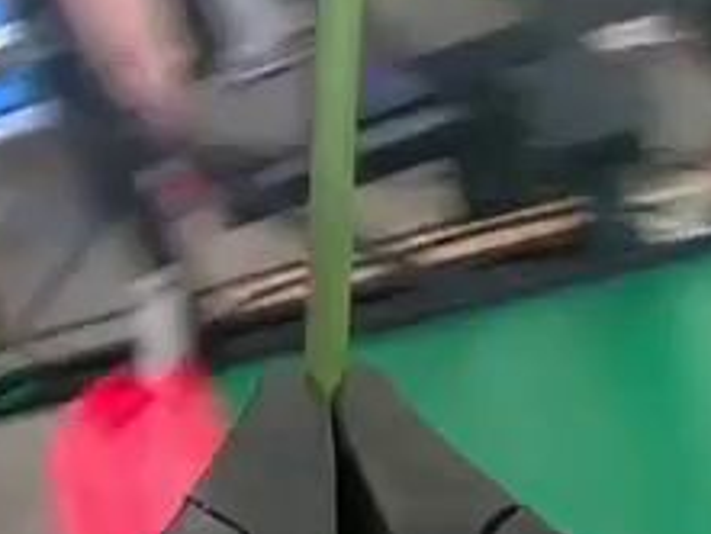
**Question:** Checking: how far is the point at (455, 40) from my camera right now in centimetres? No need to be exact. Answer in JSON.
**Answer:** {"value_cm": 118}

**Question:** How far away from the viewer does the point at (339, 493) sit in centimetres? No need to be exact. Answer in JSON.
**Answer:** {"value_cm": 9}

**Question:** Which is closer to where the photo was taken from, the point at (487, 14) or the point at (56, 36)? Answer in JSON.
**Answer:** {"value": "point at (56, 36)"}

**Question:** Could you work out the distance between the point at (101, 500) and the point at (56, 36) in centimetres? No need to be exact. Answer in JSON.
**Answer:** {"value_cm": 70}

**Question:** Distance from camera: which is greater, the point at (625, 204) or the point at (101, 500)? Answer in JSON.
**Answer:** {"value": "point at (625, 204)"}

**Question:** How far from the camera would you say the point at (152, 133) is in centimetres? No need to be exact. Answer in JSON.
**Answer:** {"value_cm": 84}

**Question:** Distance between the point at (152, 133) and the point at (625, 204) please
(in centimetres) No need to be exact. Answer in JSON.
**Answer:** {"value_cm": 38}

